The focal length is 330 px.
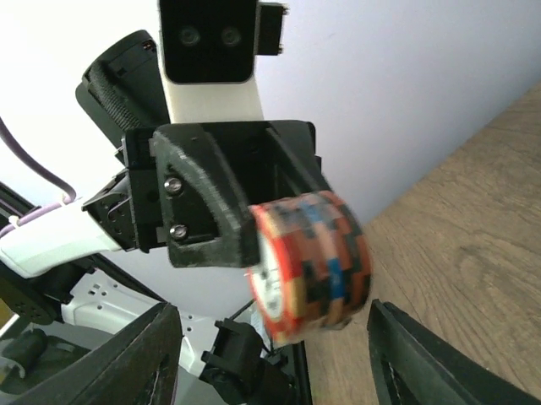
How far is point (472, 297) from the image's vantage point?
37.6cm

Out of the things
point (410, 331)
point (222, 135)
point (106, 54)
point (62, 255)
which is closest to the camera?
point (410, 331)

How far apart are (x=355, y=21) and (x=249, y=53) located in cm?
51.7

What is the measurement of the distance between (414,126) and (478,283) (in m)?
0.365

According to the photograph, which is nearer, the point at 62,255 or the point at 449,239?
the point at 62,255

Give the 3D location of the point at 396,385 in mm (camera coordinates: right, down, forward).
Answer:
(31, 45, 80)

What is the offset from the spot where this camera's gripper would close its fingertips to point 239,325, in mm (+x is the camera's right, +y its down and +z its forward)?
(-42, 137, 363)

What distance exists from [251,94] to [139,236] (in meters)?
0.093

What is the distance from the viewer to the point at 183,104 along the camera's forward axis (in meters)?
0.163

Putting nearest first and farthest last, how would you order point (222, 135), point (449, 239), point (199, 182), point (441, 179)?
point (199, 182), point (222, 135), point (449, 239), point (441, 179)

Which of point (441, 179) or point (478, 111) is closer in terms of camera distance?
point (441, 179)

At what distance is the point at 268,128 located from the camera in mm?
151

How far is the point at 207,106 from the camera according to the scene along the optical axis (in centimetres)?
16.5

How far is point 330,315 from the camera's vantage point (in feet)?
0.285

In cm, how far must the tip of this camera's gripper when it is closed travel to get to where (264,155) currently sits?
7.9

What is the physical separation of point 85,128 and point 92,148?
3.8 cm

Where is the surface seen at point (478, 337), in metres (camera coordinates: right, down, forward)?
(0.219, 0.142, 0.341)

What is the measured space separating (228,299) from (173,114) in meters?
0.702

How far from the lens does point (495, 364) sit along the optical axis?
12.31 inches

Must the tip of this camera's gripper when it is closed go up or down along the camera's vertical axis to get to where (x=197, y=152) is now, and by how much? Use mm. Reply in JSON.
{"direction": "up", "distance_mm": 54}

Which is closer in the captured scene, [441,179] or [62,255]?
[62,255]

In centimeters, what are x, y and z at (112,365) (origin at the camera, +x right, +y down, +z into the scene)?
(-2.9, 3.0, 6.0)

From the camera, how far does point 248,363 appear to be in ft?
1.396

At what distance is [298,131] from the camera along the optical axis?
0.155 m

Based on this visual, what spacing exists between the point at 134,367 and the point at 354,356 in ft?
1.452

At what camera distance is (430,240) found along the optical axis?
19.28 inches

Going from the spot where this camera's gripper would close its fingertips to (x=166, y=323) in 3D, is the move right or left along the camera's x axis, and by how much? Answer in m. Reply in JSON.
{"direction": "left", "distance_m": 0.029}
